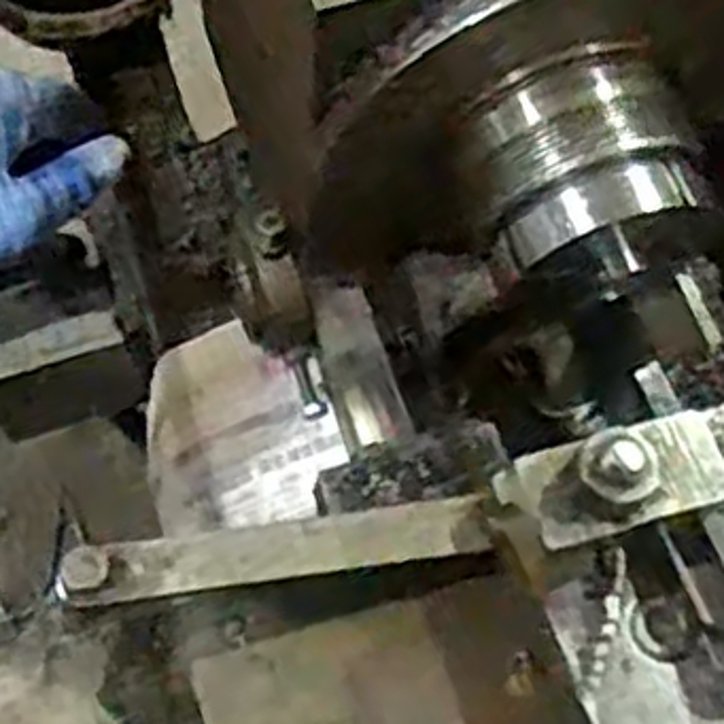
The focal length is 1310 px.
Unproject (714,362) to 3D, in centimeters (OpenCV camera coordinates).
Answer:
(12.3, -0.1, 47.5)

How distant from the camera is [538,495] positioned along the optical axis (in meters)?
0.35

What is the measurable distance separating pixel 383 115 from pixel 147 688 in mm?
197

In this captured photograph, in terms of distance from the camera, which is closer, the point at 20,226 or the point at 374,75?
the point at 374,75

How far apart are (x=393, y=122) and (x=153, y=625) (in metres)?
0.18

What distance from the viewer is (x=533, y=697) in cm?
41.8

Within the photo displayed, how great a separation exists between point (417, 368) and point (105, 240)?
0.22m

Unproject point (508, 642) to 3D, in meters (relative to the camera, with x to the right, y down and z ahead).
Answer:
(0.045, 0.087, 0.422)

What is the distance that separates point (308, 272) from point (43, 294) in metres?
0.24

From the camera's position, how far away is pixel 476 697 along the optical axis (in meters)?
0.41

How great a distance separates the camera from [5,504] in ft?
4.18

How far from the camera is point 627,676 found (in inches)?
15.01

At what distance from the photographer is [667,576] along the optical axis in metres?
0.39

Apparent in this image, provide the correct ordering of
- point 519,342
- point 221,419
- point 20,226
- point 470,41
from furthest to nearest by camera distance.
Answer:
point 221,419
point 519,342
point 20,226
point 470,41

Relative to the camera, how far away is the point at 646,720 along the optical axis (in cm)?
37.8

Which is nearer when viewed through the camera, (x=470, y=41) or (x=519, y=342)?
(x=470, y=41)

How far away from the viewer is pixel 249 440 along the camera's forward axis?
0.59 m

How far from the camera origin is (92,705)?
0.40 metres

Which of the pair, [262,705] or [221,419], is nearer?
[262,705]

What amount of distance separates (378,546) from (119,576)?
81 mm

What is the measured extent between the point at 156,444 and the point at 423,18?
32.7 cm

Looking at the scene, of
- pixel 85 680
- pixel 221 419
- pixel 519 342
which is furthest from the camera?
pixel 221 419

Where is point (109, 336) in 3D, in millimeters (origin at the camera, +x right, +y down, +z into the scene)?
(-133, -13, 678)
